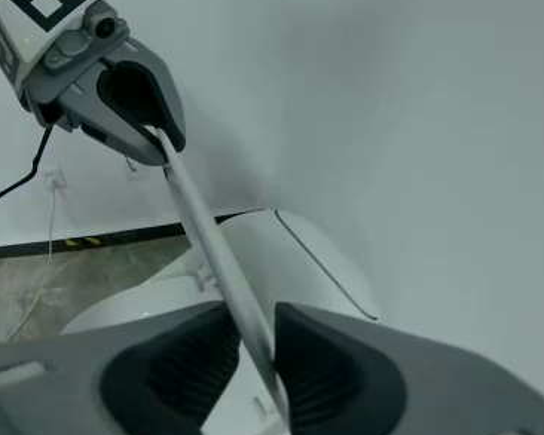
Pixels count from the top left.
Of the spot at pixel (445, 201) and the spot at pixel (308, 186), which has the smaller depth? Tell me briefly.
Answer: The spot at pixel (445, 201), by the look of it.
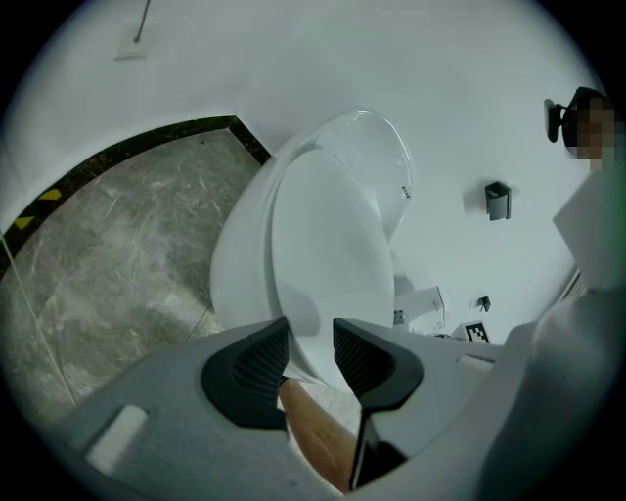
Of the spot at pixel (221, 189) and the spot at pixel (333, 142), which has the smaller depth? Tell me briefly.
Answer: The spot at pixel (333, 142), by the look of it.
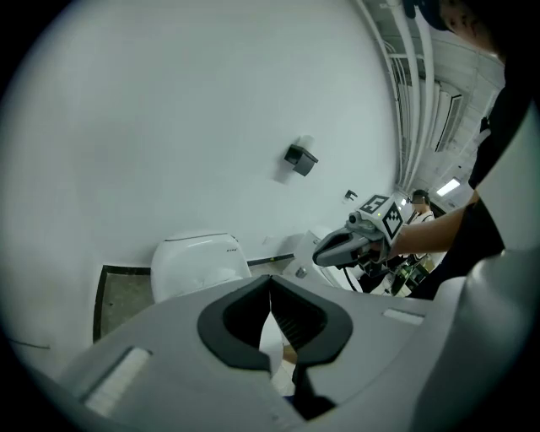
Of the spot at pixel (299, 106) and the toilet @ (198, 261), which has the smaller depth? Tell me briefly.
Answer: The toilet @ (198, 261), by the look of it.
